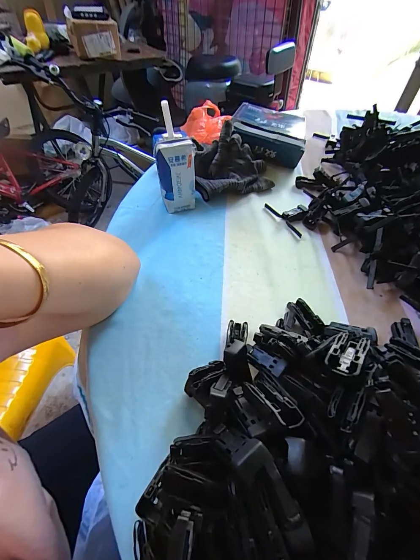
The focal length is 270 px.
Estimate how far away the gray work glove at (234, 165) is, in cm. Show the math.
Opposite edges: (223, 123), (273, 187)
Actual size ≈ 13.2 cm
Size in the image = √((273 − 223)² + (187 − 123)²) = 81 px
Distance = focal length × actual size / size in the image = 270 × 13.2 / 81 = 44.0 cm
